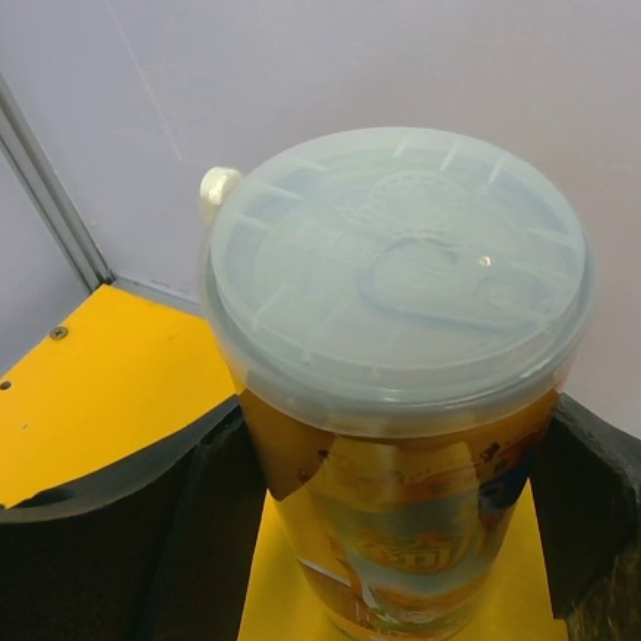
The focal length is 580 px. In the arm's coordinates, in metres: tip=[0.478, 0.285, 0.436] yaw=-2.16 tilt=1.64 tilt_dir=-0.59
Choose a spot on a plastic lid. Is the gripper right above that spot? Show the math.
Plastic lid: pixel (403, 268)
Spot straight below the gripper: (400, 391)
Error right in the image ~ 0.003 m
Error up in the image ~ -0.024 m, ignoring height (the point only appears above the landing spot because of the viewpoint)
Image right, in the arm's axes = (cos(yaw), sin(yaw)) = (cos(-2.16), sin(-2.16)) = (-0.556, -0.831)
Image up, in the arm's axes = (-sin(yaw), cos(yaw)) = (0.831, -0.556)
Move = error right * image right + error up * image up = 0.003 * (-0.556, -0.831) + (-0.024) * (0.831, -0.556) = (-0.022, 0.011) m
Goal = tip + move = (0.478, 0.285) + (-0.022, 0.011) = (0.456, 0.296) m
Length of the move = sqrt((-0.022)**2 + 0.011**2) = 0.025 m
Lined up (within 0.02 m)? 0.025 >= 0.02, so no
